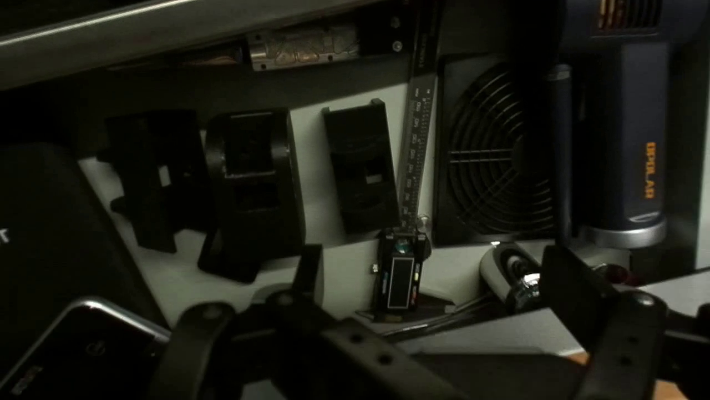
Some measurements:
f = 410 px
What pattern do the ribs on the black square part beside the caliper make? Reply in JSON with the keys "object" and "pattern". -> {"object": "black square part", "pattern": "concentric circles"}
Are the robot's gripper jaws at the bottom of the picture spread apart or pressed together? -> Spread apart
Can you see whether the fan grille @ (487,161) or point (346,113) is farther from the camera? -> the fan grille @ (487,161)
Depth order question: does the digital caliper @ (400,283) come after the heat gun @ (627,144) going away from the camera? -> yes
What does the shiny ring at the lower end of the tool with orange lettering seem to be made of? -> Silver-coloured metal
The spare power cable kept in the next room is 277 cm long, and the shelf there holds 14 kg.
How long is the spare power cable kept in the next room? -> The spare power cable is 277 cm long.
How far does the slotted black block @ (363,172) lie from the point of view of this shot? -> ~9.4 inches
